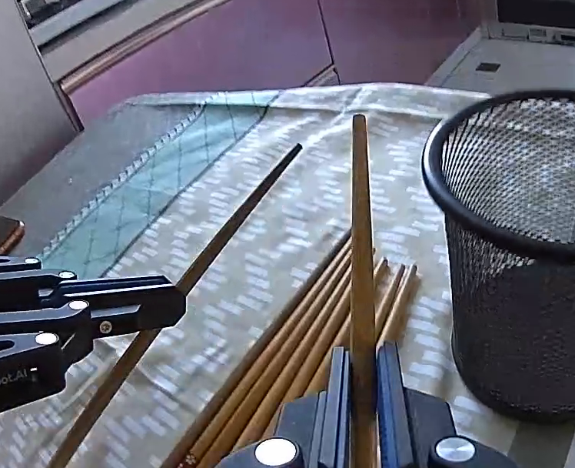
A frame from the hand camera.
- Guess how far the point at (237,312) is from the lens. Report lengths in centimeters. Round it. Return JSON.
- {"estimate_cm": 25}
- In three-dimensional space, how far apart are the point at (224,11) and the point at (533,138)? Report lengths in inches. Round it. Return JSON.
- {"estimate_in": 36}
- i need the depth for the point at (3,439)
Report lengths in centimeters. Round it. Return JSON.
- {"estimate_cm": 22}
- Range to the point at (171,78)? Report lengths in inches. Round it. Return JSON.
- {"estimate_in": 34}
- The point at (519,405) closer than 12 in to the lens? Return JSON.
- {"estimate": true}
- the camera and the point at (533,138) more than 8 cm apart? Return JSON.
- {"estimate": true}
